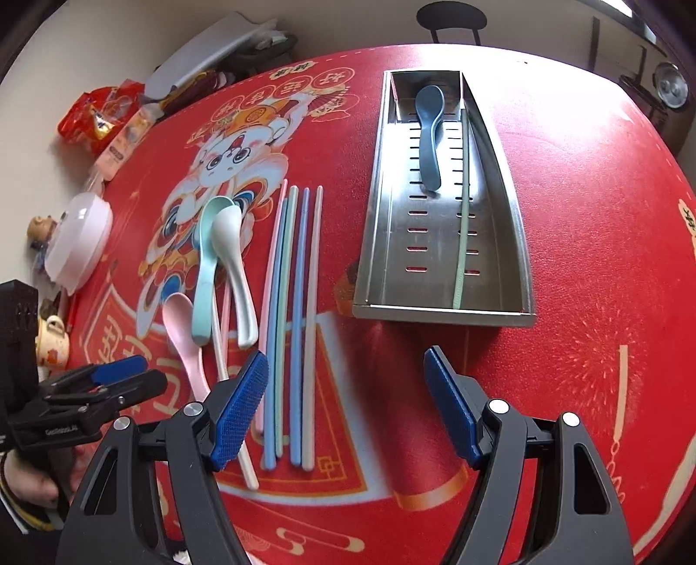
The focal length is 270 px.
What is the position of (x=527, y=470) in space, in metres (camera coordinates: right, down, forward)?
(0.115, 0.114, 0.109)

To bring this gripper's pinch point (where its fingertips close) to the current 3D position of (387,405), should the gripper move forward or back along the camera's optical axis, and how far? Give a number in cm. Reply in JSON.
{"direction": "forward", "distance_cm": 2.4}

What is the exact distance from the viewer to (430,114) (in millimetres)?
209

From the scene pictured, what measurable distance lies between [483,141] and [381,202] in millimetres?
115

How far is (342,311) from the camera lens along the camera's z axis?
0.185 meters

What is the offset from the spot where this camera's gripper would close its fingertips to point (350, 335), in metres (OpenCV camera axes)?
(0.004, -0.006, 0.048)

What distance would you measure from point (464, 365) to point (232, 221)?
0.216 metres

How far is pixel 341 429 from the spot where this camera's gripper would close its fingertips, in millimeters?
59

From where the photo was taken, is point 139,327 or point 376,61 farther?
point 376,61

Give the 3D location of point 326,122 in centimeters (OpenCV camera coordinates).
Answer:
(-2.0, -19.8, 27.6)

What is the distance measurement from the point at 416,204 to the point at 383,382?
0.444 ft

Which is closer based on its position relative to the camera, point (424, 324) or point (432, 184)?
point (424, 324)

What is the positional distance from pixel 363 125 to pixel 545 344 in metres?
0.271

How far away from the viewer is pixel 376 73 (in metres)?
0.304

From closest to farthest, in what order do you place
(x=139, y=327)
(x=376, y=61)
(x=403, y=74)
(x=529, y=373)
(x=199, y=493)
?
1. (x=199, y=493)
2. (x=529, y=373)
3. (x=403, y=74)
4. (x=139, y=327)
5. (x=376, y=61)

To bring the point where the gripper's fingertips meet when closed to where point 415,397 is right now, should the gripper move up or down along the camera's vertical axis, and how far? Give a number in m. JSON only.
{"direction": "down", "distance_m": 0.030}

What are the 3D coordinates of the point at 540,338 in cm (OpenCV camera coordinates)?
(12.8, 3.2, 13.8)

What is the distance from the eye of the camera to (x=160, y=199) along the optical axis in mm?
334

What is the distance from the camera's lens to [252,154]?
0.959ft

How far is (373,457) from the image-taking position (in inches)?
5.63

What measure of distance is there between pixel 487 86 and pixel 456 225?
0.251 metres

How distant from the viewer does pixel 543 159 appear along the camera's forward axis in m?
0.182

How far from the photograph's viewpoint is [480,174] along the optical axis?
19.2cm

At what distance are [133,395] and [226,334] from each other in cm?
9.4

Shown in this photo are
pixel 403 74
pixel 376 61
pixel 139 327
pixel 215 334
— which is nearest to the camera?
pixel 215 334

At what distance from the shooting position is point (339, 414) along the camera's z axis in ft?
0.523
